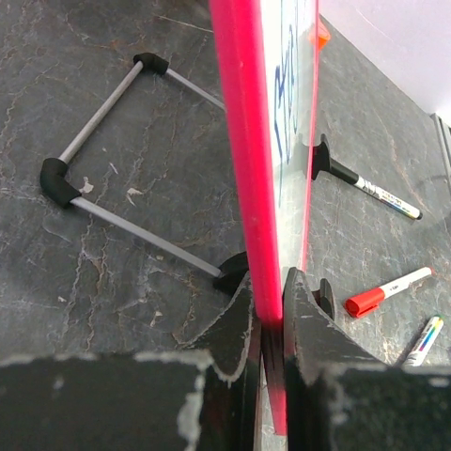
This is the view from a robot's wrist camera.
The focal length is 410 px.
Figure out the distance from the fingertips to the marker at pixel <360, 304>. My estimate: 14.7 centimetres.
